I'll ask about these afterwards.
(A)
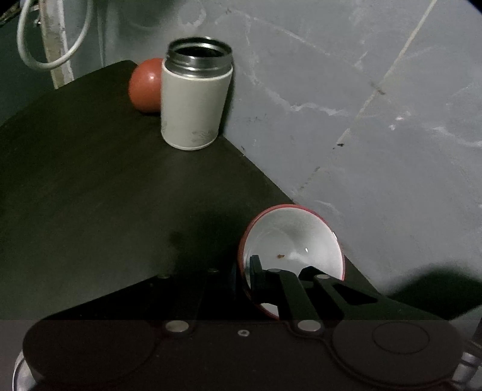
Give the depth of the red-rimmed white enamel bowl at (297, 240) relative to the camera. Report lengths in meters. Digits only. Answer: 0.193
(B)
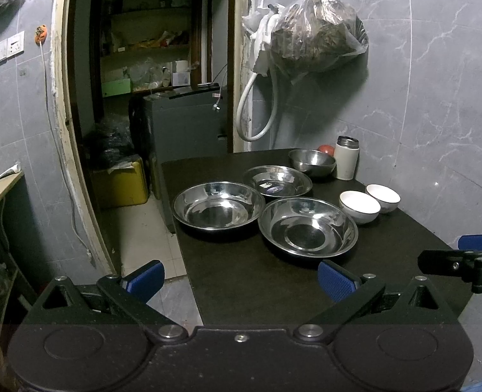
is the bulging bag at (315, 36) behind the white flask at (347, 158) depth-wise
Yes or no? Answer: no
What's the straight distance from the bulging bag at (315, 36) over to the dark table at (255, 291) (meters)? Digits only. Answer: 0.559
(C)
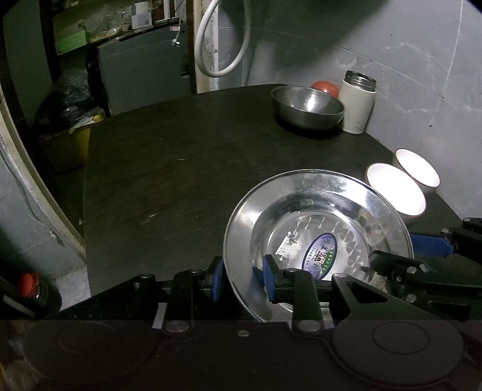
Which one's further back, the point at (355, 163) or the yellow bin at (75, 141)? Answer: yellow bin at (75, 141)
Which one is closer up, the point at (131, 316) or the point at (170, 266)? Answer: point at (131, 316)
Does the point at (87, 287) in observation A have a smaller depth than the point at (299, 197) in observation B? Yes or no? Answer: yes
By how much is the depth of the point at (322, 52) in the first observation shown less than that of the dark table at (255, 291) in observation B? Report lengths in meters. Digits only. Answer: 0.165
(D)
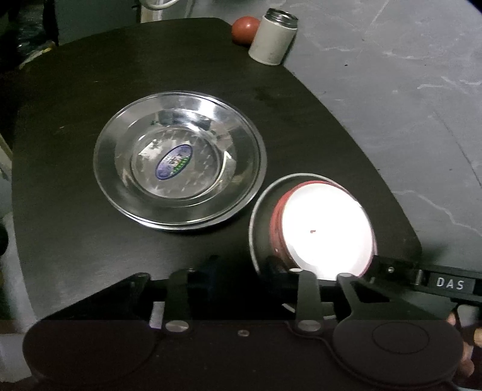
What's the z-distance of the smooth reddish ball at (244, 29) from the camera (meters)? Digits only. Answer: 0.344
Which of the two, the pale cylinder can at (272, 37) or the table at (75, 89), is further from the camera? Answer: pale cylinder can
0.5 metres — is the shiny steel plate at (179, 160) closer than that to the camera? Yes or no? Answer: yes
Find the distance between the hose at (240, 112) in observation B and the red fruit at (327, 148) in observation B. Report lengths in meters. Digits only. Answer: 0.341
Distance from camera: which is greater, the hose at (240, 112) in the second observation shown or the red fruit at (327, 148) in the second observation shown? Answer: hose
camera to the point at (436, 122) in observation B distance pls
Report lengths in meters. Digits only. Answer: 0.353
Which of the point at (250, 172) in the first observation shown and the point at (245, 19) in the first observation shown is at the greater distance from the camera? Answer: point at (250, 172) in the first observation shown
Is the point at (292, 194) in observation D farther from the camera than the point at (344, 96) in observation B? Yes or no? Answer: no
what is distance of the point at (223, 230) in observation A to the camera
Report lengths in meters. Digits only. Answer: 0.203
